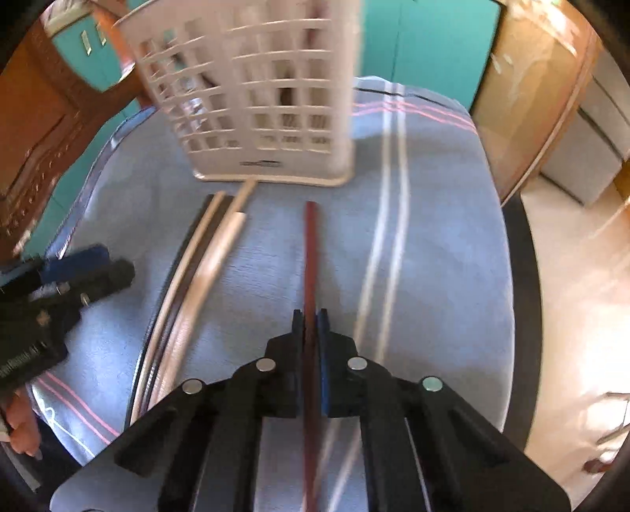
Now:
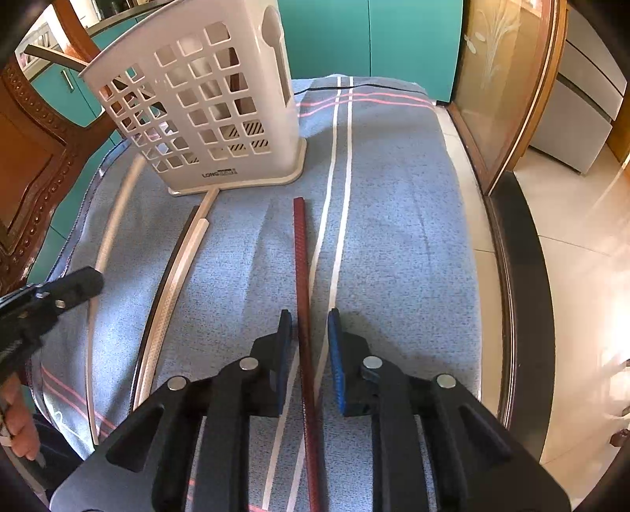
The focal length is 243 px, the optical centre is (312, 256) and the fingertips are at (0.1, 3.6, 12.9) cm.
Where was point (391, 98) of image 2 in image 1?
[441, 115]
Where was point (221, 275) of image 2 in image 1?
[262, 281]
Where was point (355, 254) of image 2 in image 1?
[409, 274]
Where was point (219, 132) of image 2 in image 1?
[277, 119]
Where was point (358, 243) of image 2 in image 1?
[413, 263]
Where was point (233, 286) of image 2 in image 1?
[278, 296]
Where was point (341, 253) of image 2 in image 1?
[395, 271]
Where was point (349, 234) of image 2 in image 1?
[404, 253]
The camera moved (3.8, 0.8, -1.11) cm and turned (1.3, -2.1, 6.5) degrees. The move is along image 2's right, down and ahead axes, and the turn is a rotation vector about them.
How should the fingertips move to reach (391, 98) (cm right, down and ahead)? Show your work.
Same point in image 1: (441, 115)
Lens distortion: too large to triangulate
Estimated depth ≈ 19.9 cm
Right of the camera ≈ 8.1 cm
Down from the camera ≈ -16.1 cm
Offset = (right, down, depth) - fingertips = (8.1, -16.1, 19.9) - (0.1, 3.6, 12.9) = (8.0, -19.7, 7.0) cm
Between the fingers? no
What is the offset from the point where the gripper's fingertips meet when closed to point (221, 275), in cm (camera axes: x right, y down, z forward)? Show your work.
Same point in image 1: (262, 281)
Lens distortion: too large to triangulate
Estimated depth ≈ 15.2 cm
Right of the camera ≈ -6.0 cm
Down from the camera ≈ 1.2 cm
Offset = (right, down, depth) - fingertips = (-6.0, 1.2, 15.2) - (0.1, 3.6, 12.9) = (-6.1, -2.4, 2.3) cm
Between the fingers? no
